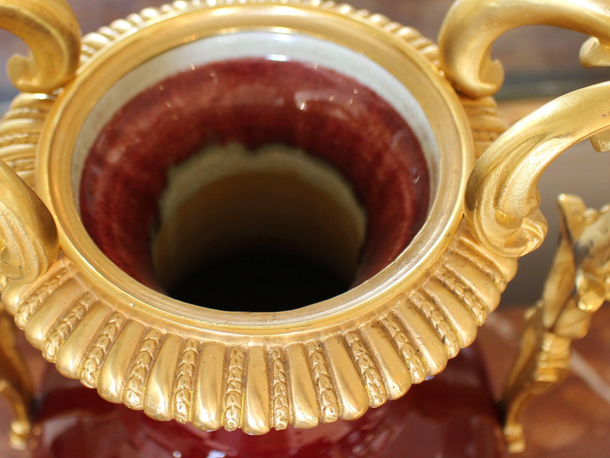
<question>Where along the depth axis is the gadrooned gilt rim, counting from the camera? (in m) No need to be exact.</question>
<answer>approx. 0.49 m</answer>
